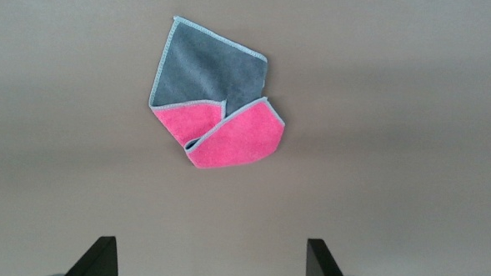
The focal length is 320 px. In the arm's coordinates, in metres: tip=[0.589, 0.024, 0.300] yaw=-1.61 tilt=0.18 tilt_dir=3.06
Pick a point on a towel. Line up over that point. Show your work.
Towel: pixel (205, 97)
Where the gripper would land: (227, 111)
Gap right in the image ≈ -0.031 m
Gap up in the image ≈ 0.015 m
Image right, in the arm's axes = (cos(yaw), sin(yaw)) = (cos(-1.61), sin(-1.61)) = (-0.039, -0.999)
Image up, in the arm's axes = (-sin(yaw), cos(yaw)) = (0.999, -0.039)
Move = gap right · image right + gap up · image up = -0.031 · (-0.039, -0.999) + 0.015 · (0.999, -0.039) = (0.016, 0.030) m
Target = tip + move = (0.589, 0.024) + (0.016, 0.030) = (0.605, 0.054) m
Distance to move = √(0.016² + 0.030²) = 0.034 m
Lined up before the move (within 0.02 m)? 0.034 ≥ 0.02, so no
